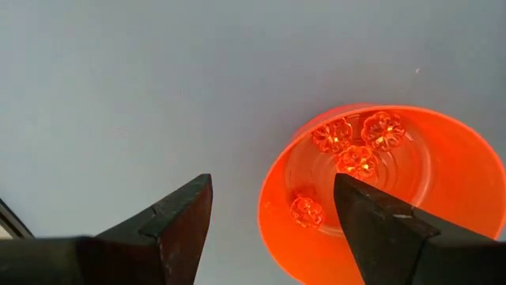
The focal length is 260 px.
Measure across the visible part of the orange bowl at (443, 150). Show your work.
Physical size ≈ 11.1 cm
Edges: (259, 227), (490, 146)
Apparent size = sqrt((490 - 259)^2 + (227 - 146)^2) = 245 px
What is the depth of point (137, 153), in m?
0.193
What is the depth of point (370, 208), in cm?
8.1
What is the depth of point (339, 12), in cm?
13.8
